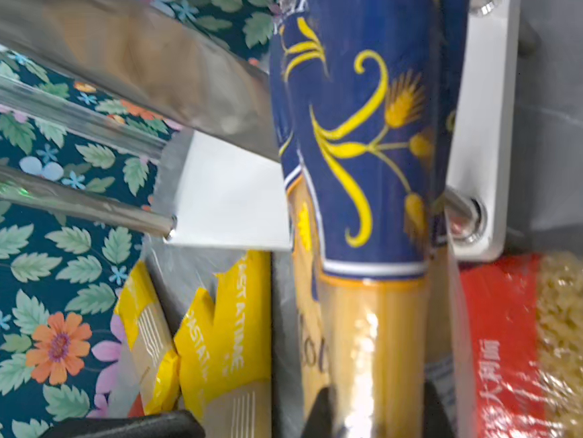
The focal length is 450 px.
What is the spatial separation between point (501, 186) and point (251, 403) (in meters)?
0.320

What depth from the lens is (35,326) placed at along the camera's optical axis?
85.8 cm

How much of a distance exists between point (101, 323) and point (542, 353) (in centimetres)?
82.8

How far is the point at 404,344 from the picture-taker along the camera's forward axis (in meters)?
0.071

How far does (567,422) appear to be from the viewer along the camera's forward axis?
8.61 inches

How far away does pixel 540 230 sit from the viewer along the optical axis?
0.291 meters

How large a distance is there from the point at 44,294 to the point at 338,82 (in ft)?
2.973

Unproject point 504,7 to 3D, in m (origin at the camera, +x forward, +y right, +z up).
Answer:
(0.277, 0.148, 0.137)

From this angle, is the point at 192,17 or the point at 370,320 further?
the point at 192,17

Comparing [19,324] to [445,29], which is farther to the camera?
[19,324]

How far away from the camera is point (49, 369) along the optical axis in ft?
2.806

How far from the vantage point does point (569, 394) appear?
0.218m

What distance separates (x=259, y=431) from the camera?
0.454 meters

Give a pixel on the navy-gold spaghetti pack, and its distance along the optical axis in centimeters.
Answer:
(375, 74), 7.0 centimeters

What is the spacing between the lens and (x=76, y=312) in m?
0.895

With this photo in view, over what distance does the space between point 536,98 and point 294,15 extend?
11.58 inches

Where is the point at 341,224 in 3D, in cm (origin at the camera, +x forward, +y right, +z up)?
(7.5, 0.9, -0.1)

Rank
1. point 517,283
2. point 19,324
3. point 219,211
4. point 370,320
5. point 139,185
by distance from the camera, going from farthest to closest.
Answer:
1. point 139,185
2. point 19,324
3. point 219,211
4. point 517,283
5. point 370,320
